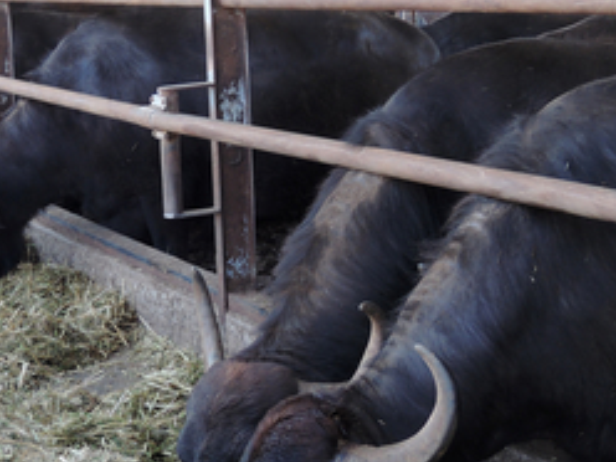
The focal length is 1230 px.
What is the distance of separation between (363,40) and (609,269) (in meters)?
3.80

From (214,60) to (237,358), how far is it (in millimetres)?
1524

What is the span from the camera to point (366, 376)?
10.8 feet

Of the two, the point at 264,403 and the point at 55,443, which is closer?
the point at 264,403

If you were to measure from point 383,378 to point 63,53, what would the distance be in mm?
4086

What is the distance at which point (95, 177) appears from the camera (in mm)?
6557

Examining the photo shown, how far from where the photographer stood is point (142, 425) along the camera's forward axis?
13.5ft

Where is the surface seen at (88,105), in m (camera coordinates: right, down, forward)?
(-0.87, -0.50, 4.82)

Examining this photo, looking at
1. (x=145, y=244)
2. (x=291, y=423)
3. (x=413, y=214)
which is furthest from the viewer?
(x=145, y=244)

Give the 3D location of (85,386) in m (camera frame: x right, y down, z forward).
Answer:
(-0.87, 0.61, 4.74)

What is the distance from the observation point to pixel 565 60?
15.3ft

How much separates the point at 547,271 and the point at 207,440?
1.02m

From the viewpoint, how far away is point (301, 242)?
156 inches

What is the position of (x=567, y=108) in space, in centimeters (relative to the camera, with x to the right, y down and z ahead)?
(76, -36, 364)

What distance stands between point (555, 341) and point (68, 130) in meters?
3.77

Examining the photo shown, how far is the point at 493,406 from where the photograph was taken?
3.33 meters

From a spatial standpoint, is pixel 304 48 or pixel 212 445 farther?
pixel 304 48

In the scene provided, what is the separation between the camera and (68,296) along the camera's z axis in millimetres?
5836

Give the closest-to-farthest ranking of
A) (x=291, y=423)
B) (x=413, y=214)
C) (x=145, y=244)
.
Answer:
(x=291, y=423)
(x=413, y=214)
(x=145, y=244)

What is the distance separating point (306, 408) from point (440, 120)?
1.68 metres

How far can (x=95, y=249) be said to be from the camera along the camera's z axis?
600 centimetres

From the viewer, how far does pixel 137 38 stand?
684cm

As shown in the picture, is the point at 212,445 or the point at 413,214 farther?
the point at 413,214
